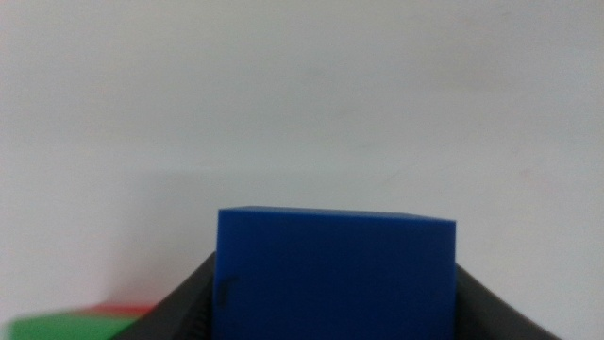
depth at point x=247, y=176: 31.9cm
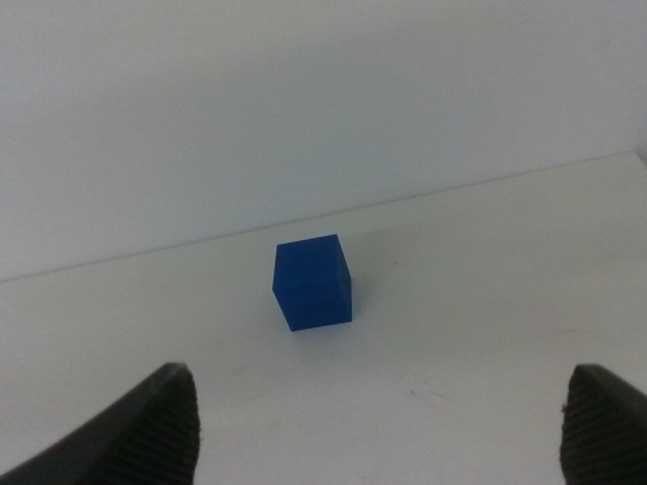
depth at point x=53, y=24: 49.6cm
